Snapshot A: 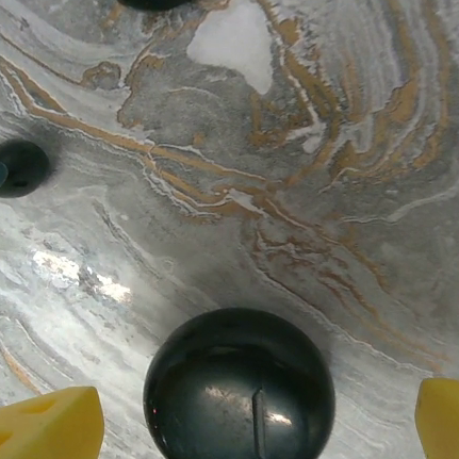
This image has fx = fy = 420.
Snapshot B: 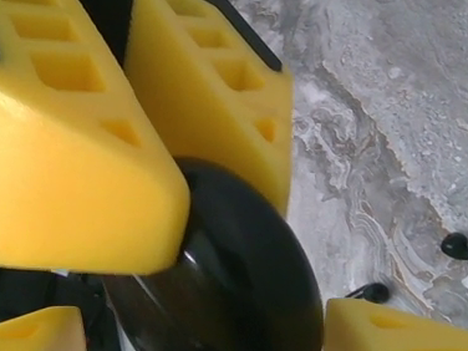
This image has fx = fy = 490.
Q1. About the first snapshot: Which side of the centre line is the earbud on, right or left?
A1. left

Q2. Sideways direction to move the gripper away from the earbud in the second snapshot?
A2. left

